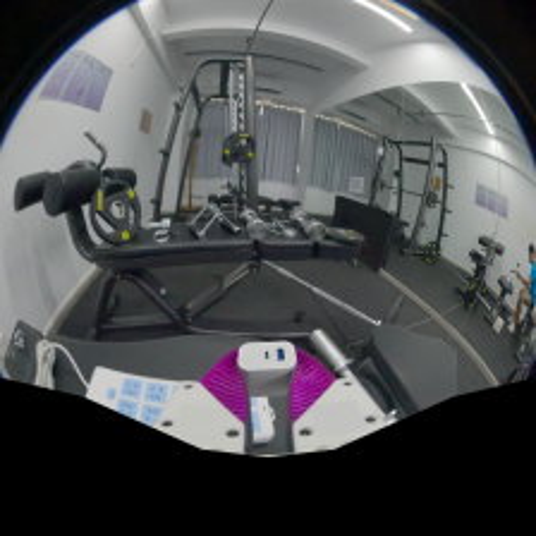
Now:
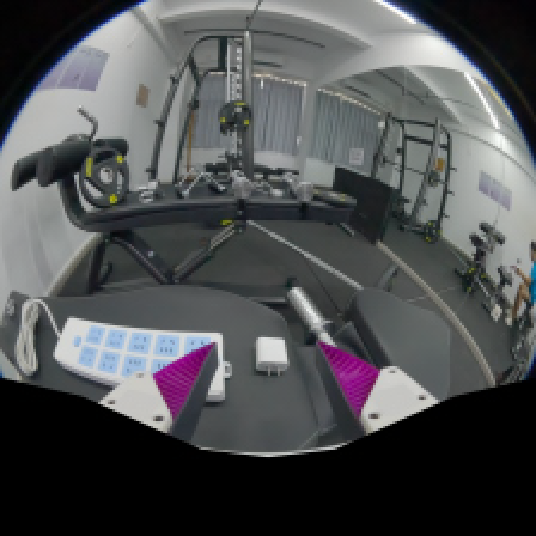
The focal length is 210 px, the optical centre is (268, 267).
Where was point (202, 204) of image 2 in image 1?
[219, 246]
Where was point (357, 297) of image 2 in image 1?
[374, 335]
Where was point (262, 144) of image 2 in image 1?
[262, 174]
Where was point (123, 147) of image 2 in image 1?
[132, 179]
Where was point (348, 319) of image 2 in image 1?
[366, 355]
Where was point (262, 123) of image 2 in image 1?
[262, 152]
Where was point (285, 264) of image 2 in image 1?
[293, 297]
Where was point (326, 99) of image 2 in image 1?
[324, 125]
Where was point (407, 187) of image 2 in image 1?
[406, 210]
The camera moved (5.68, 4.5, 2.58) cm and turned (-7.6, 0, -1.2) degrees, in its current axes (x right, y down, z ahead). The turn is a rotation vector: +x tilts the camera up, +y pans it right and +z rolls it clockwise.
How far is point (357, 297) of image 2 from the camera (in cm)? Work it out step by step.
Same point in image 1: (374, 335)
Lens distortion: too large to triangulate
Depth by eye ≈ 44.5 cm
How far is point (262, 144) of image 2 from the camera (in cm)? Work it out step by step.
Same point in image 1: (262, 174)
Lens distortion: too large to triangulate
Depth by eye ≈ 375.1 cm
